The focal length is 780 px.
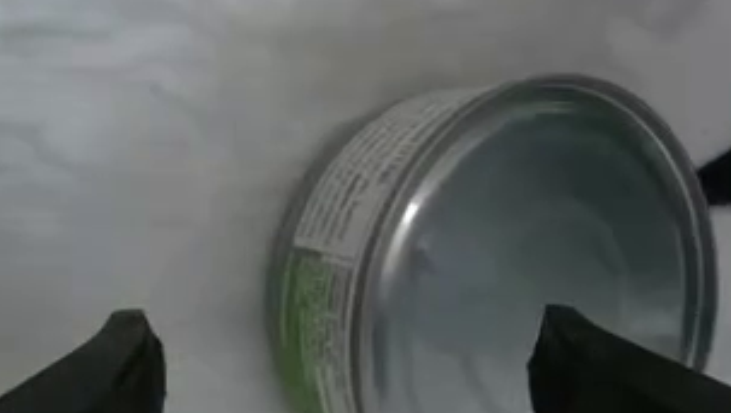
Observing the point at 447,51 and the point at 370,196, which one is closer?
the point at 370,196

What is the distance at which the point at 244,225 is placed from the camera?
14.3cm

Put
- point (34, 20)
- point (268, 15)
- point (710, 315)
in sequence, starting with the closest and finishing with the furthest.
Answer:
point (34, 20)
point (268, 15)
point (710, 315)

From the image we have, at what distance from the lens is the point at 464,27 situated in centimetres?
16.7

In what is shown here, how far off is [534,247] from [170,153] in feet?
0.213

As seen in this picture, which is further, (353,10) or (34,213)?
(353,10)

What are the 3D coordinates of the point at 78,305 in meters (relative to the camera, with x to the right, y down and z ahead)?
(-0.048, 0.017, 0.127)

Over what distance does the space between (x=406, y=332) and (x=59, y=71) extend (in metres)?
0.070

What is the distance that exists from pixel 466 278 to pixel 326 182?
0.031 metres

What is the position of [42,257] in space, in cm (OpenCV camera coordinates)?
(-5.3, 0.8, 12.3)

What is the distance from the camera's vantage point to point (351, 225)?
0.423 feet

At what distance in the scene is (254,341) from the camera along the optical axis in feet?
0.477

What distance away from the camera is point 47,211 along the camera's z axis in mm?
123

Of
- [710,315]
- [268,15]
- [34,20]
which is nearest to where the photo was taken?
[34,20]

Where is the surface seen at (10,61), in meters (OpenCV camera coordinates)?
(-0.056, -0.023, 0.118)

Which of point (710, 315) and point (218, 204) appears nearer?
point (218, 204)

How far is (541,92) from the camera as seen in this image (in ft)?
0.443

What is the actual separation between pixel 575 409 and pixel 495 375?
41 mm

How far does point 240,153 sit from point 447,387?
5.5 centimetres

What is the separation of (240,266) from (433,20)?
64 millimetres

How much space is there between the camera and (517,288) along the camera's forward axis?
137 mm

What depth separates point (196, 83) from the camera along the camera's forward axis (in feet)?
0.445

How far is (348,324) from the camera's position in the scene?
0.401 ft
